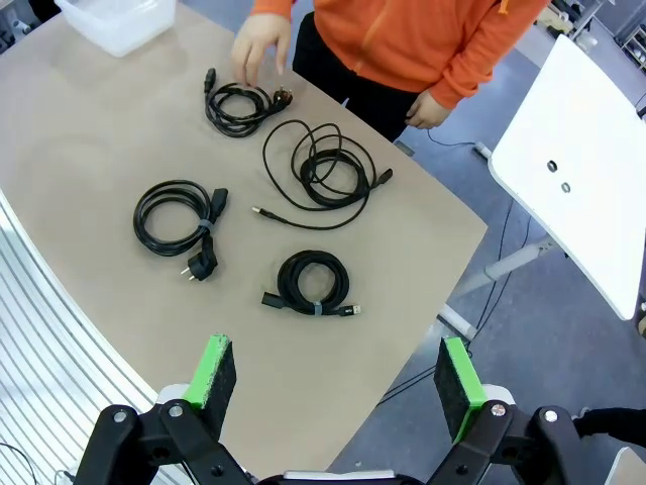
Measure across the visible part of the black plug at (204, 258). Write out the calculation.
Actual span ≈ 5.6 cm
Edge pixels: (192, 279), (212, 246)
Apparent span = √((212 - 192)² + (279 - 246)²) = 39 px
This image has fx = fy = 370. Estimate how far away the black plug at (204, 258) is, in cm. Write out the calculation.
Depth = focal length × actual span / apparent span = 370 × 5.6 / 39 = 53.1 cm
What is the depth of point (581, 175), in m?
0.835
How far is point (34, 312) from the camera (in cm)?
55.9
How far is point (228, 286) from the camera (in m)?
0.529
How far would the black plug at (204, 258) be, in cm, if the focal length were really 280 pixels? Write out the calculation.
Depth = focal length × actual span / apparent span = 280 × 5.6 / 39 = 40.2 cm
